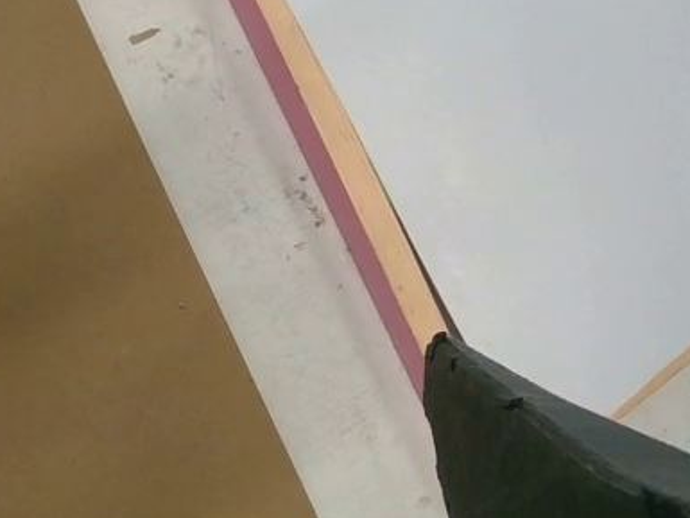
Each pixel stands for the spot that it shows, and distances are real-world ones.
distance from the spot at pixel (343, 147) to the spot at pixel (542, 427) is roughly 22.7 cm
Of the two, the spot at pixel (67, 9) and the spot at pixel (565, 212), the farther is the spot at pixel (565, 212).
The camera is separated from the spot at pixel (251, 393) by 30.9 cm.
